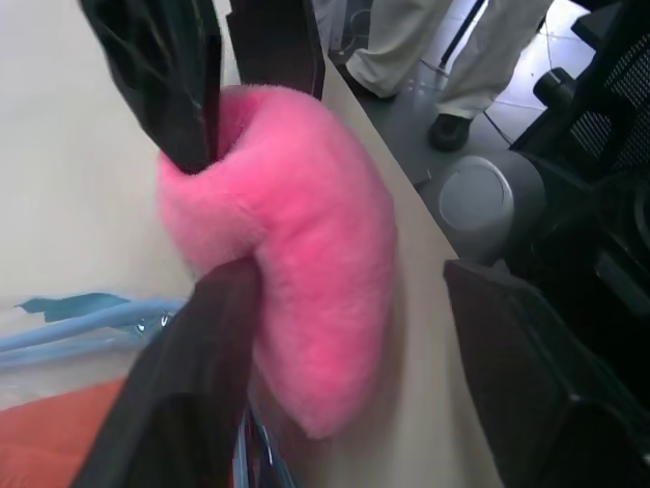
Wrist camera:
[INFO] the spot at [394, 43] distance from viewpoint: 94.7cm
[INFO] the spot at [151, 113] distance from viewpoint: 8.9cm
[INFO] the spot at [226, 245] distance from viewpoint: 9.0cm
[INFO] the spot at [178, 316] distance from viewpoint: 7.1cm
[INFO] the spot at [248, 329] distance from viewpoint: 8.1cm
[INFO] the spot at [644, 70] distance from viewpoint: 47.8cm
